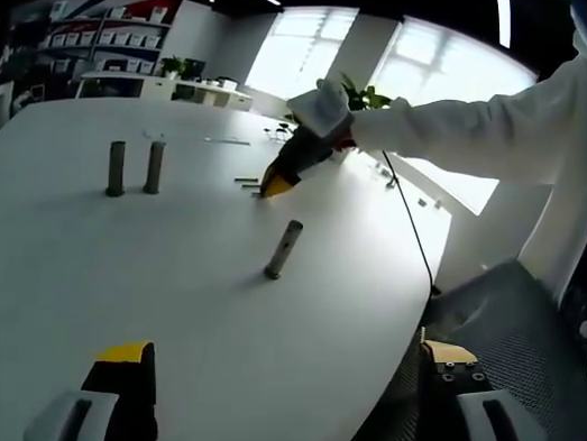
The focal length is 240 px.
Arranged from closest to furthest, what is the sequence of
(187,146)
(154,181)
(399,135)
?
(154,181), (399,135), (187,146)

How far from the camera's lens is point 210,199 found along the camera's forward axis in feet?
1.019

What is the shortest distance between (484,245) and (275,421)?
255.2 cm

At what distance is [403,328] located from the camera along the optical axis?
24.8 centimetres

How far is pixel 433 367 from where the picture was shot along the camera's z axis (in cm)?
7.1

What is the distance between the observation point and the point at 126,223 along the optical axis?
0.663 ft

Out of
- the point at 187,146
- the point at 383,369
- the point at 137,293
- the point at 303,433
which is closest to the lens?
the point at 303,433

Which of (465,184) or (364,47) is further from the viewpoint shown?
(364,47)

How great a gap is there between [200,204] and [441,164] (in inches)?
13.84

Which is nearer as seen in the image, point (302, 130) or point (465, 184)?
point (302, 130)

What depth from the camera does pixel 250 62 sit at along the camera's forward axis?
365.9 cm

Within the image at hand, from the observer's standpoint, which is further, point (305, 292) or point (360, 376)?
point (305, 292)

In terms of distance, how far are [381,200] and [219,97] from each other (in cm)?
321.8

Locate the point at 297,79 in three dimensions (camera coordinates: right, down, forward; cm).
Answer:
(9.2, -216.3, 316.9)

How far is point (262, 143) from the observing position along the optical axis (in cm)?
70.6

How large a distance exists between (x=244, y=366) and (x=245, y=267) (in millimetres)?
105

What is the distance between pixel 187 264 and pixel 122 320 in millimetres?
83

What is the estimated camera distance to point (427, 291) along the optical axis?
0.356 meters

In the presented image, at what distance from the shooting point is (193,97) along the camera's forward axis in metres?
3.557

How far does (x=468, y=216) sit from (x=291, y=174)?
2344 millimetres

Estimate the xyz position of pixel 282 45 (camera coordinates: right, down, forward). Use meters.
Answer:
(-0.145, -3.012, 3.259)

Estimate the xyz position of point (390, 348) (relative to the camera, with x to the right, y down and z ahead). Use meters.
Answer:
(0.105, 0.132, 0.211)

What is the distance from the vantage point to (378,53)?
2.221 m
